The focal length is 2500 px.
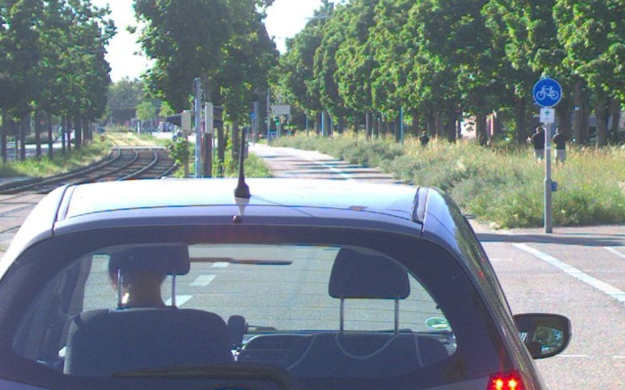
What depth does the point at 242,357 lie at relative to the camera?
7.41 m

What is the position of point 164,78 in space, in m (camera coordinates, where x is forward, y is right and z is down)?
(57.60, -3.41, -2.67)

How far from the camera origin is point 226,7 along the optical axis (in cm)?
5643

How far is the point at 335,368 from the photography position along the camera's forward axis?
7.16 m

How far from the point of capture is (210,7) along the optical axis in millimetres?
56415

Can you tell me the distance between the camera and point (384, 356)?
284 inches

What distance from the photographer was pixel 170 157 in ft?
156

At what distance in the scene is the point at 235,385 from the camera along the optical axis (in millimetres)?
7445

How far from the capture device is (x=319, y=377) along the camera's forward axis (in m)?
7.15

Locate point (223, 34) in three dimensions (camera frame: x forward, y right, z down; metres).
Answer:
(56.73, -2.01, -3.61)

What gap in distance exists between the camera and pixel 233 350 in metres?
7.37
